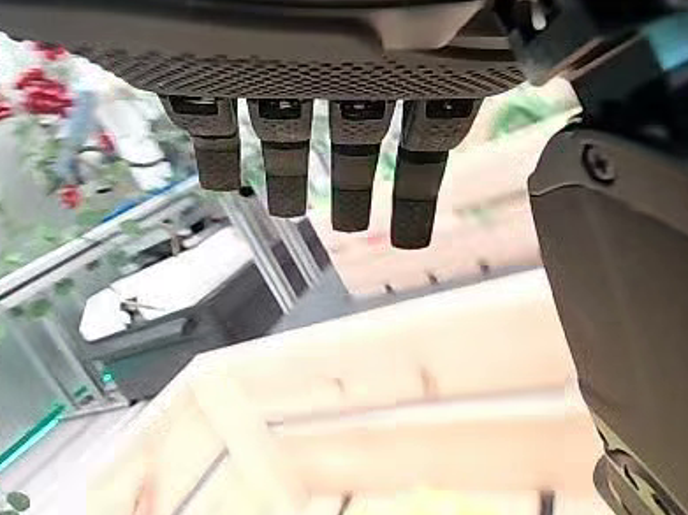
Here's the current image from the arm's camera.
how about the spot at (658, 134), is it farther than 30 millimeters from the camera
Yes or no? Yes.
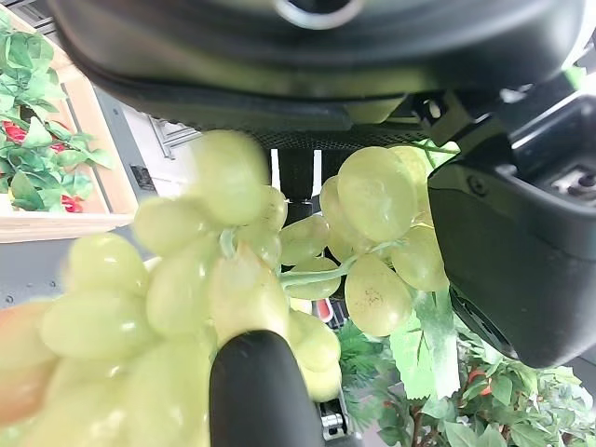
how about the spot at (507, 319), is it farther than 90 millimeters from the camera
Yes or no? No.
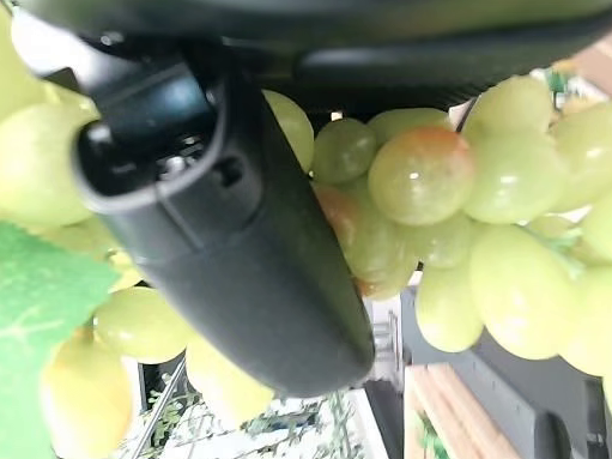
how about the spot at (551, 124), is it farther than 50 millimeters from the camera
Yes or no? Yes.
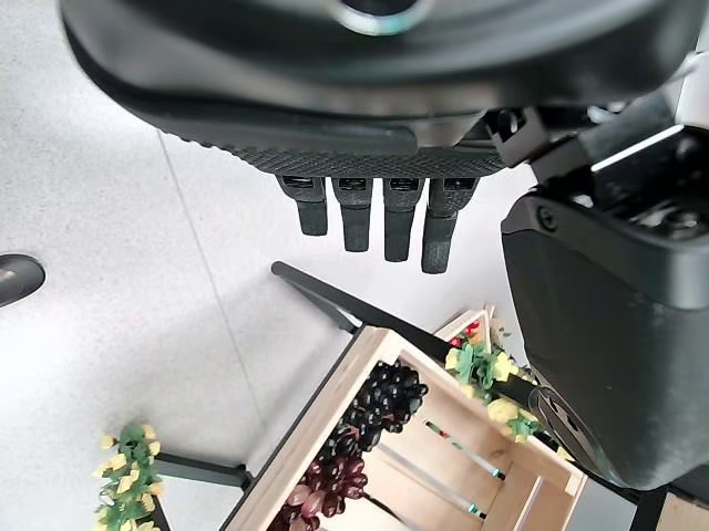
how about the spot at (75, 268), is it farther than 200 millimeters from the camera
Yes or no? Yes.
